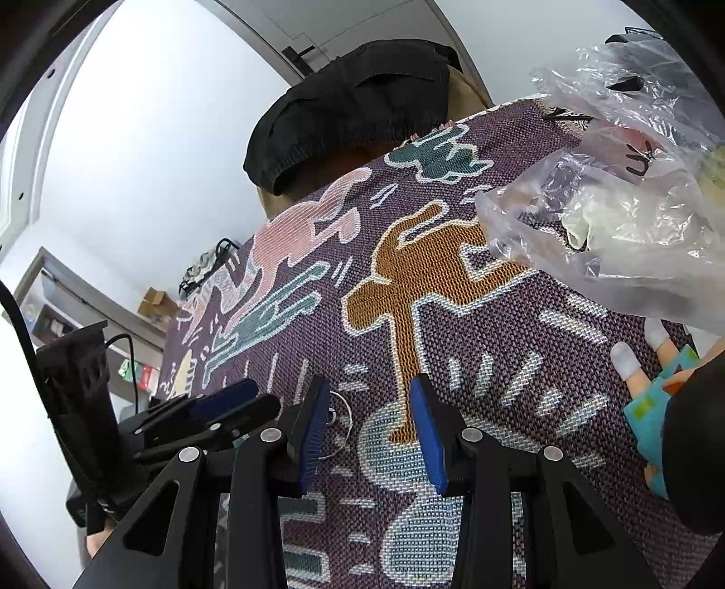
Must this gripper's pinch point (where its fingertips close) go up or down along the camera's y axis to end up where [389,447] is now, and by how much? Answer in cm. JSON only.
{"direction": "down", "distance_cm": 4.3}

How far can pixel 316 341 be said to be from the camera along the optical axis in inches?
9.26

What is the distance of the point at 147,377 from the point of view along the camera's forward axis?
110.53 inches

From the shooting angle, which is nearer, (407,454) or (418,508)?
(418,508)

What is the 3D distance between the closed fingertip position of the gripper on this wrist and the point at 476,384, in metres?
0.060

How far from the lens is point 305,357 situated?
0.764ft

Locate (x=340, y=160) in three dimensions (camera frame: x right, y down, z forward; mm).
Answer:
(-57, -322, 530)

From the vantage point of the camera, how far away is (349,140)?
0.479 m

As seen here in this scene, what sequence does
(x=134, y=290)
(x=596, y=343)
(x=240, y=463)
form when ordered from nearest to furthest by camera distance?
(x=240, y=463) < (x=596, y=343) < (x=134, y=290)

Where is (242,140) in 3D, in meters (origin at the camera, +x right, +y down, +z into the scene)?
(-0.718, -0.989, 1.267)

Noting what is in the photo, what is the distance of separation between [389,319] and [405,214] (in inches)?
4.35

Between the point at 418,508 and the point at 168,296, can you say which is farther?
the point at 168,296

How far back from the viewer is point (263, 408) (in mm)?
170

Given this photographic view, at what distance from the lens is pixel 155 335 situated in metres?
2.292

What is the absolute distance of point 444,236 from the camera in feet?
0.677

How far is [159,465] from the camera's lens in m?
0.111

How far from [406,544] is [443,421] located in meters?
0.094

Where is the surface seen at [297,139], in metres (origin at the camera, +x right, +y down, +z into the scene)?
(-0.135, -0.333, 0.454)

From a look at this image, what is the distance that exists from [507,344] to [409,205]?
0.561ft

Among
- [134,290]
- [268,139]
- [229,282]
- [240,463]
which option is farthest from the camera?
[134,290]

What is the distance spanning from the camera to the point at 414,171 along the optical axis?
275mm

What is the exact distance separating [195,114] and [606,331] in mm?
1851

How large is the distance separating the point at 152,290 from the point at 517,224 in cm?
289.2

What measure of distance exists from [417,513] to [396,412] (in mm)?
63

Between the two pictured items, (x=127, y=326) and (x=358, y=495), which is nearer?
(x=358, y=495)

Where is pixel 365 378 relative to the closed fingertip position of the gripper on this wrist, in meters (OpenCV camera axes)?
(-0.002, 0.009, 0.057)

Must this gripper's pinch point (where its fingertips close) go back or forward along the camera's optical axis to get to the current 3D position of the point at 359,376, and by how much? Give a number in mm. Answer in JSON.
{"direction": "forward", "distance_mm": 61}
